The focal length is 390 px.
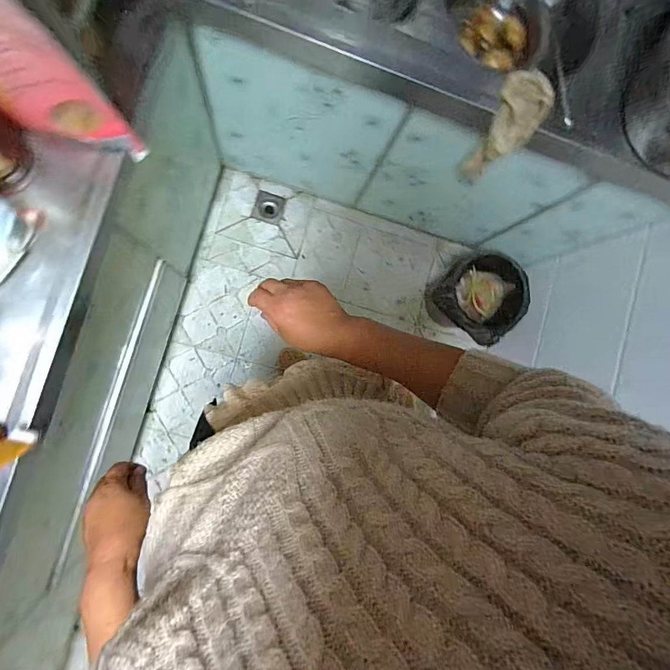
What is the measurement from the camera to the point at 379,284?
1.419 metres

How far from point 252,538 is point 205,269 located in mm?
1202

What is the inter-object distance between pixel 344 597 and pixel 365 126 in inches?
35.59

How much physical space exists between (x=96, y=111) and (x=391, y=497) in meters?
0.583

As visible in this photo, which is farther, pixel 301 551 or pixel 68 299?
pixel 68 299

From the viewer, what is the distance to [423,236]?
1416mm

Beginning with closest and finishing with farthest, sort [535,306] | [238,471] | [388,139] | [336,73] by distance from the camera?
[238,471], [336,73], [388,139], [535,306]

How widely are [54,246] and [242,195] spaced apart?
0.875m

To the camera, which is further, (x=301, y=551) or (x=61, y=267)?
(x=61, y=267)

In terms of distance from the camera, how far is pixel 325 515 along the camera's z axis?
0.225 metres

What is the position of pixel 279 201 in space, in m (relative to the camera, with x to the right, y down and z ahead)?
(-0.197, -0.476, 1.369)

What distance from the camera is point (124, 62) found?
56.7 centimetres

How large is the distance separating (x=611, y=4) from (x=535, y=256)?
0.584 m

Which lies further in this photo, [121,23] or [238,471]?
[121,23]

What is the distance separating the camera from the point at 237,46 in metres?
0.750

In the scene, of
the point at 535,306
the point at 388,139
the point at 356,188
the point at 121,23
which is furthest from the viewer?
the point at 356,188

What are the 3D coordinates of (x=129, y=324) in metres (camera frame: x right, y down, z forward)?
(-0.462, -0.024, 0.869)

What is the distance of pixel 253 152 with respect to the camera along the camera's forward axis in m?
1.102

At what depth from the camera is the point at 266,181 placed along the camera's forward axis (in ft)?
4.546

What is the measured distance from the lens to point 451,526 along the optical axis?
0.601ft

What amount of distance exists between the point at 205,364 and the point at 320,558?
1.206m

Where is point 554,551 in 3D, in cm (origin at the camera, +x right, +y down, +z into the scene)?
(8.8, 8.6, 15.6)

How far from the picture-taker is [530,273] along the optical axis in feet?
3.926
